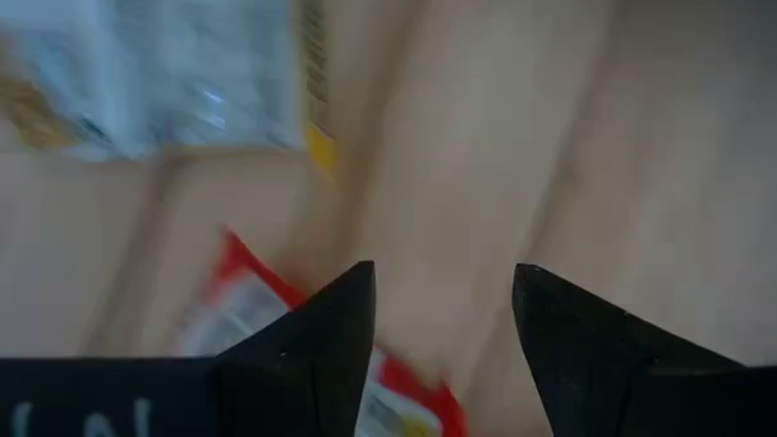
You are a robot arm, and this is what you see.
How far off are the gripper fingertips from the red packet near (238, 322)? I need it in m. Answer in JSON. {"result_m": 0.108}
